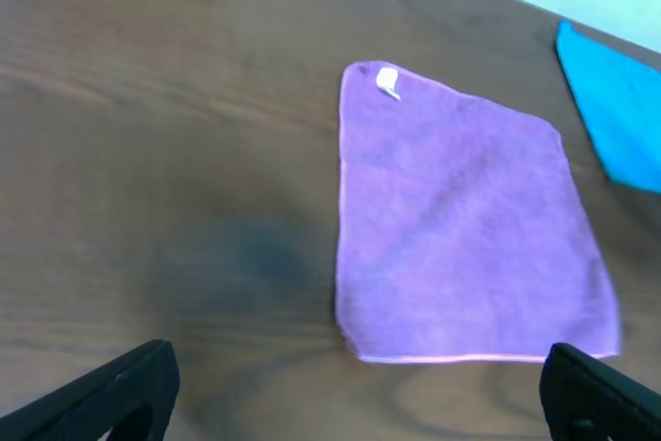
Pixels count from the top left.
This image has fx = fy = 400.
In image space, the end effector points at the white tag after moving up.
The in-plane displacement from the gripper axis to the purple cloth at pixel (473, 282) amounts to 4 inches right and 5 inches down.
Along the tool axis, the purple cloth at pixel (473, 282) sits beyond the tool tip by 9 inches.
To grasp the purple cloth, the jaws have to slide right.
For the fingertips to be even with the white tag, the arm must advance 15 inches.
